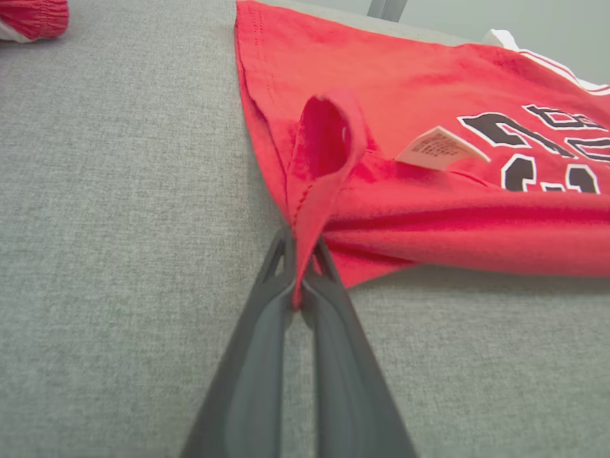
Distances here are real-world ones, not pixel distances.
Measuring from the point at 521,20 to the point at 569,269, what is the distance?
788 mm

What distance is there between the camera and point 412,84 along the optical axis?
22.9 cm

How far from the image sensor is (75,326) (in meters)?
0.098

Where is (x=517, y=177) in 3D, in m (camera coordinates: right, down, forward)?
(0.126, -0.031, 0.188)

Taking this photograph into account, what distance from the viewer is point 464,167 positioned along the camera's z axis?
7.16 inches

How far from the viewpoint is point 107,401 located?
3.60 inches

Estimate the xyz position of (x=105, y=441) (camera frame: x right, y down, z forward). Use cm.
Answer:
(-5.9, 6.3, 8.7)

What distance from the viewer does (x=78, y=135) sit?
13.6 centimetres

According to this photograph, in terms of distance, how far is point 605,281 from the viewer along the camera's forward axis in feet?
0.550

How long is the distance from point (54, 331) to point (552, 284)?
0.701 feet

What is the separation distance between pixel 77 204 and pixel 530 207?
20.0 cm

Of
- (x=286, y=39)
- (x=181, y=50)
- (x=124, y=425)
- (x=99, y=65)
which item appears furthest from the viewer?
(x=286, y=39)

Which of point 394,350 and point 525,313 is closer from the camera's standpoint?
point 394,350

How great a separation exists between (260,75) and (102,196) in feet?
0.396

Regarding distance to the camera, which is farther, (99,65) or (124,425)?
(99,65)

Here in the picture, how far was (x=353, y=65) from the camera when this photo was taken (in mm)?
228

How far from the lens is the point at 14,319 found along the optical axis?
94mm

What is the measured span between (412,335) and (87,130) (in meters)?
0.173

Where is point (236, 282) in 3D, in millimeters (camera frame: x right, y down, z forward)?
(-27, 21, 119)

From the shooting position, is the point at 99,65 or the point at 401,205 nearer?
the point at 401,205

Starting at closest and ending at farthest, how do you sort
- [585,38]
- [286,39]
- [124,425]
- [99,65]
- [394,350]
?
[124,425] → [394,350] → [99,65] → [286,39] → [585,38]

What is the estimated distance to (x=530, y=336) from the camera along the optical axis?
0.142 m
